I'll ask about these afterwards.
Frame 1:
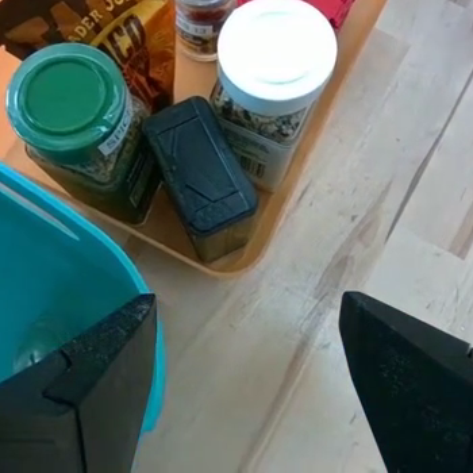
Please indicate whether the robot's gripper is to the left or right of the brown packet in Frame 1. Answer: right
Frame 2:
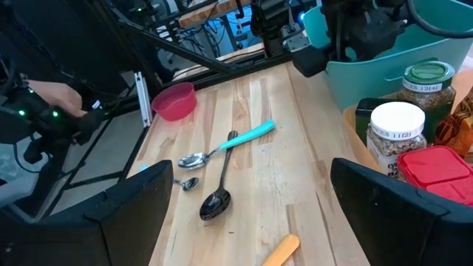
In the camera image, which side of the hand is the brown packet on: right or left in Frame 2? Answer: right
